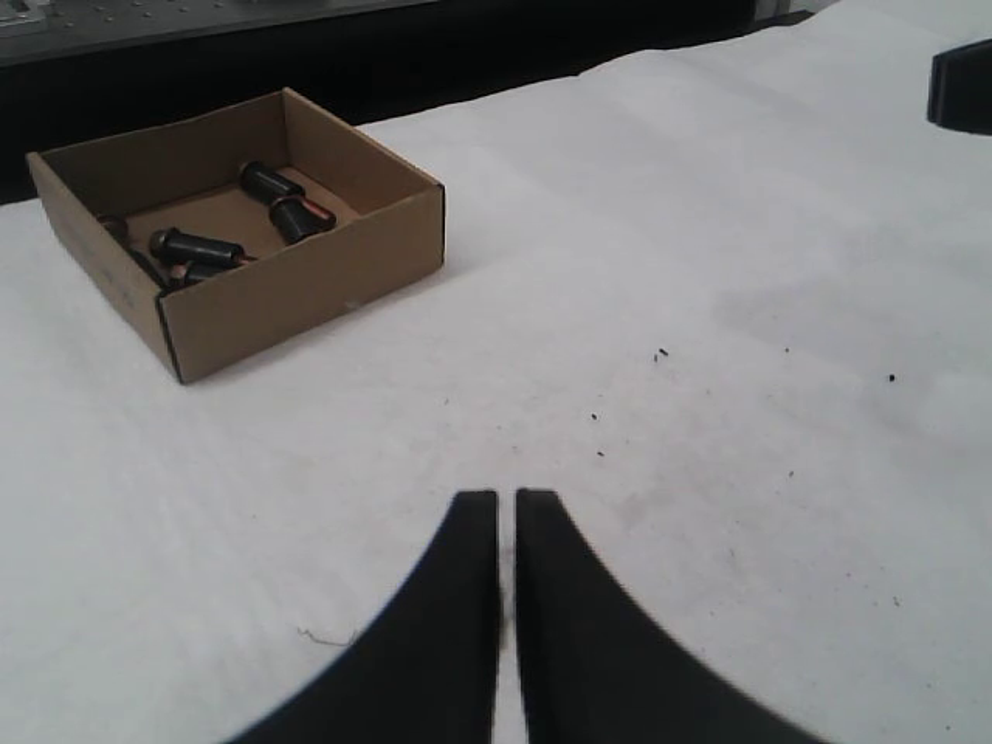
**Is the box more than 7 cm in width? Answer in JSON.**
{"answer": true}

